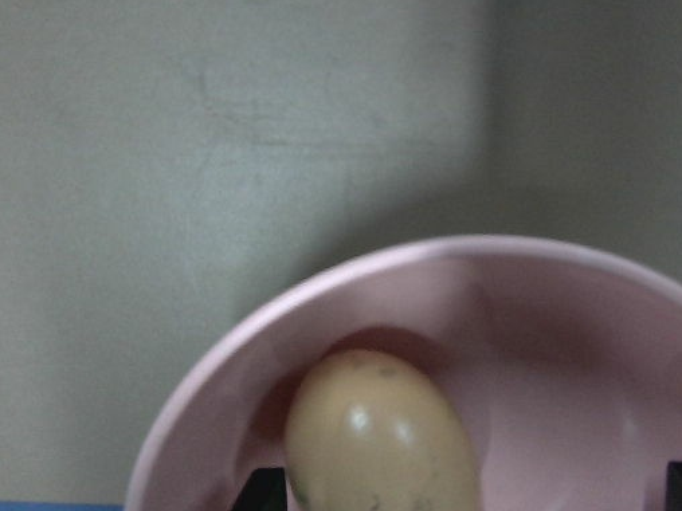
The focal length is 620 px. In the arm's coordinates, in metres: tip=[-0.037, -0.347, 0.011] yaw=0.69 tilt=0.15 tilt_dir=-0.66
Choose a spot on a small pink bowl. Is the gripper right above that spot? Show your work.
Small pink bowl: pixel (594, 376)
Spot straight below the gripper: (470, 479)
Offset right in the picture ≈ 0.031 m
Offset up in the picture ≈ 0.027 m
Picture right, in the arm's axes = (cos(yaw), sin(yaw)) = (cos(0.69), sin(0.69)) = (0.771, 0.637)
Picture up, in the arm's axes = (-sin(yaw), cos(yaw)) = (-0.637, 0.771)
Move = offset right × picture right + offset up × picture up = 0.031 × (0.771, 0.637) + 0.027 × (-0.637, 0.771) = (0.007, 0.041) m
Target = tip + move = (-0.037, -0.347) + (0.007, 0.041) = (-0.030, -0.306) m
Distance to move = √(0.007² + 0.041²) = 0.042 m
Lined up (within 0.02 m)? 0.042 ≥ 0.02, so no
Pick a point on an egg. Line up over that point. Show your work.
Egg: pixel (377, 476)
Spot straight below the gripper: (470, 479)
Offset right in the picture ≈ -0.023 m
Offset up in the picture ≈ 0.016 m
Picture right, in the arm's axes = (cos(yaw), sin(yaw)) = (cos(0.69), sin(0.69)) = (0.771, 0.637)
Picture up, in the arm's axes = (-sin(yaw), cos(yaw)) = (-0.637, 0.771)
Move = offset right × picture right + offset up × picture up = -0.023 × (0.771, 0.637) + 0.016 × (-0.637, 0.771) = (-0.028, -0.002) m
Target = tip + move = (-0.037, -0.347) + (-0.028, -0.002) = (-0.065, -0.349) m
Distance to move = √((-0.028)² + (-0.002)²) = 0.028 m
Lined up before the move (within 0.02 m)? 0.028 ≥ 0.02, so no
